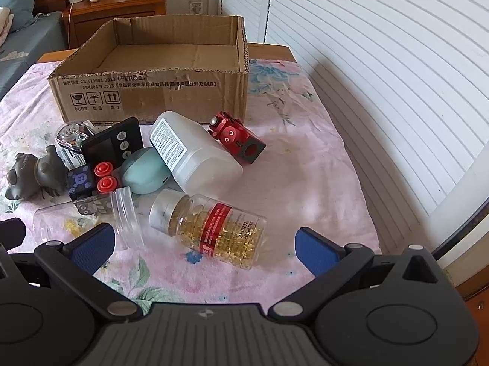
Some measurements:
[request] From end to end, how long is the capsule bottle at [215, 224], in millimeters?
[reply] 92 millimeters or so.
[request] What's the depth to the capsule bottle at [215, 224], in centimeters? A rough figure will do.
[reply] It's 21 centimeters away.
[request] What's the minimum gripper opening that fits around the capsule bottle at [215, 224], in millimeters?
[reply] Something like 44 millimeters.
